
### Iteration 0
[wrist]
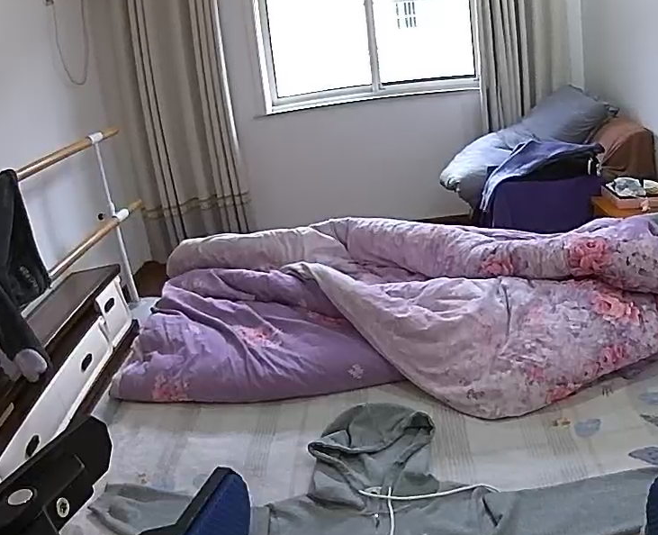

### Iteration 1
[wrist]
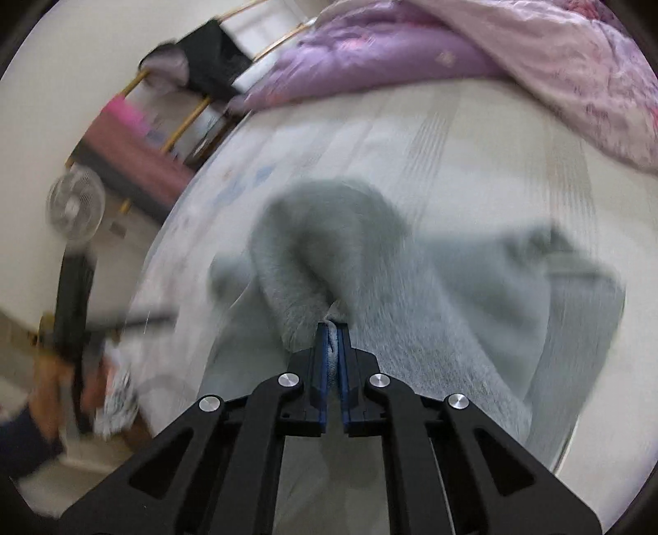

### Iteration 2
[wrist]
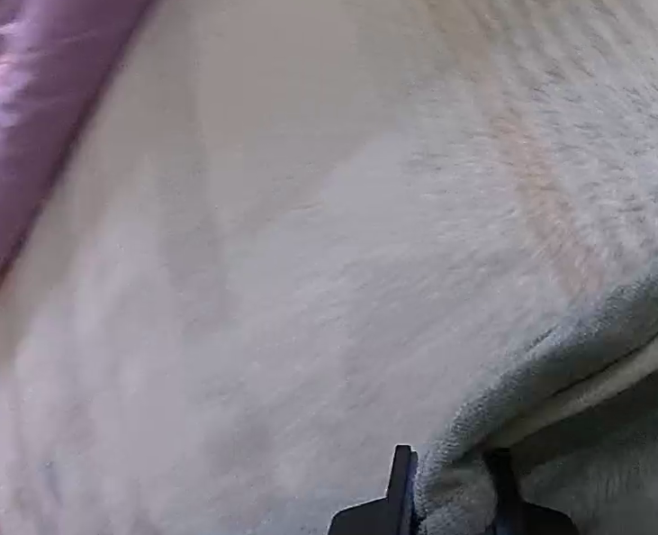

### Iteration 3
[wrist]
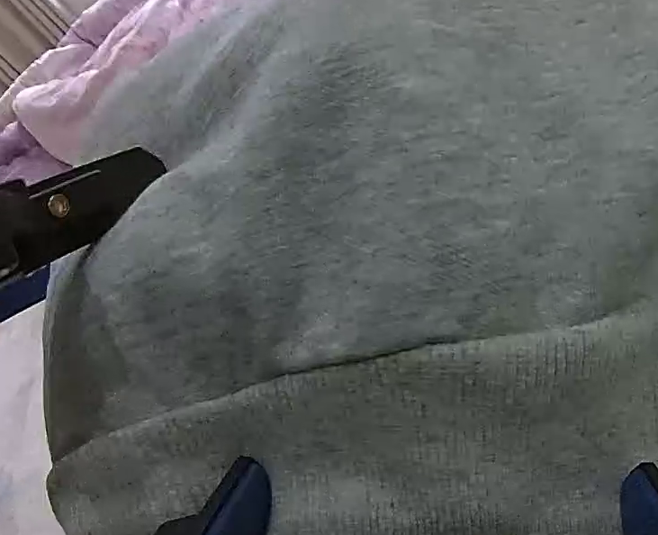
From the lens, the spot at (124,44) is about 0.79 m away.
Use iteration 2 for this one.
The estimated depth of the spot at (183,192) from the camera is 0.38 m.
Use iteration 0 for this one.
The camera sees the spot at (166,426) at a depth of 1.36 m.
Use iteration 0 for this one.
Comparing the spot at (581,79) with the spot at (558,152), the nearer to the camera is the spot at (558,152).
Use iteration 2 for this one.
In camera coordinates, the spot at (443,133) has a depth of 0.22 m.
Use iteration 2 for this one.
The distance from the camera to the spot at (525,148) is 0.19 m.
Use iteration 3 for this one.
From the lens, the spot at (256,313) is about 0.12 m away.
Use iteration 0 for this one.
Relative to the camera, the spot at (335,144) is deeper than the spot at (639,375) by 2.31 m.
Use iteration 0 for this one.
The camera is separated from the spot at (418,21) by 3.32 m.
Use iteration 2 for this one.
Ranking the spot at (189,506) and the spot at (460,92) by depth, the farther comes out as the spot at (189,506).
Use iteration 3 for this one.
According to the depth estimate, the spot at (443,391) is 0.10 m from the camera.
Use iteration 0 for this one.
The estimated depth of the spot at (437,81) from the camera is 3.38 m.
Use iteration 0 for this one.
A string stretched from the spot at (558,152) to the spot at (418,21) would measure 1.42 m.
